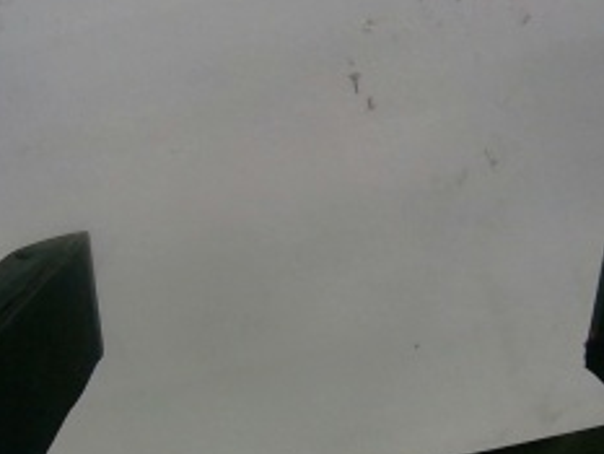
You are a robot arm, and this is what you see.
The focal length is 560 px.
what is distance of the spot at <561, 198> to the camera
22.3 cm.
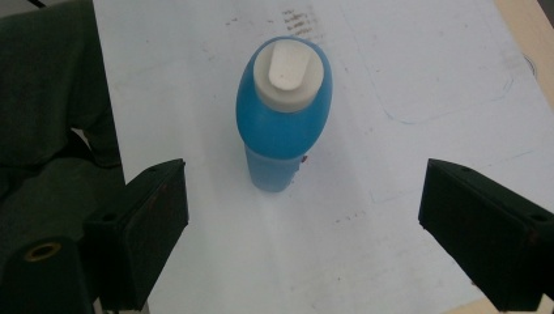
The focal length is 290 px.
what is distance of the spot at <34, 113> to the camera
41.8 cm.
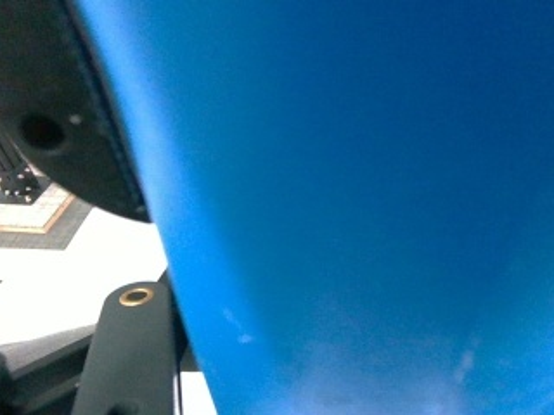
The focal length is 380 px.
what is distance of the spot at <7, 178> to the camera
151.7 cm.
